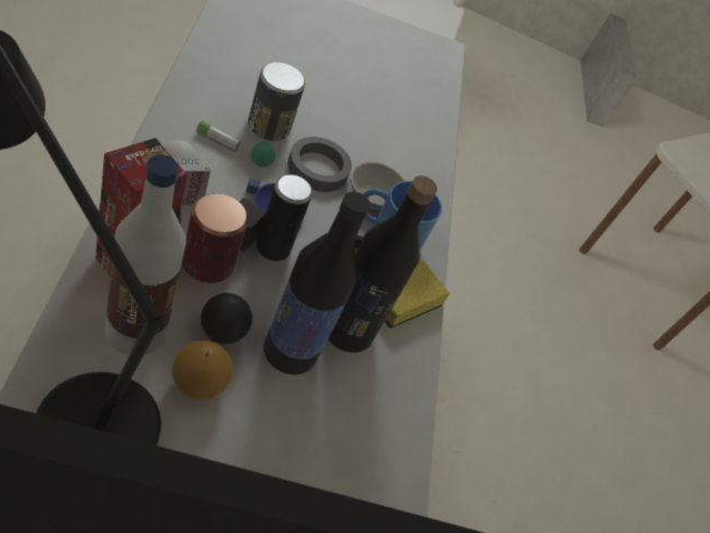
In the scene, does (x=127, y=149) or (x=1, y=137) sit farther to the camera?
(x=127, y=149)

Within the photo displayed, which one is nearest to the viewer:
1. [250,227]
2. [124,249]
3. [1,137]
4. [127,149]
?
[1,137]

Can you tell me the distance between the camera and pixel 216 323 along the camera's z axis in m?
0.981

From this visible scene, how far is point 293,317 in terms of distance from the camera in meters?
0.943

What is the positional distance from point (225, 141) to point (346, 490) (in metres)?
0.591

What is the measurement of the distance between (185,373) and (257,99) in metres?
0.516

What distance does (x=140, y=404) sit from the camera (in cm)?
92.0

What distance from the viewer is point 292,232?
1093 millimetres

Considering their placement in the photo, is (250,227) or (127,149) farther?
(250,227)

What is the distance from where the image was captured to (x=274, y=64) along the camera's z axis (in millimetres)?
1249

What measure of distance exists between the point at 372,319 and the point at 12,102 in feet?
1.640

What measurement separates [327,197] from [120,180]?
42.3 centimetres

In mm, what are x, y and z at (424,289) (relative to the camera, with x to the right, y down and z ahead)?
(103, 34, 1151)

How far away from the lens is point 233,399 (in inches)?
38.64

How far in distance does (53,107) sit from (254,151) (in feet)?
3.901

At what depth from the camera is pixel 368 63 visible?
152.4cm

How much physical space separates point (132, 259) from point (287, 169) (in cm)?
47.5

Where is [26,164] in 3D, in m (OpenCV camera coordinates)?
(-0.848, -0.262, 2.016)

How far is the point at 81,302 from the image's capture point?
1.003 meters

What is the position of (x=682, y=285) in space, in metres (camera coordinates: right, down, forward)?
(1.082, 0.064, 2.522)

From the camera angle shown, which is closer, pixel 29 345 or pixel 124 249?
pixel 124 249

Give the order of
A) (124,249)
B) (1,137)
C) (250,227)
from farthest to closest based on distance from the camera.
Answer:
1. (250,227)
2. (124,249)
3. (1,137)

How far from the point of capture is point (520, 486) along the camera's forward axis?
1.860m
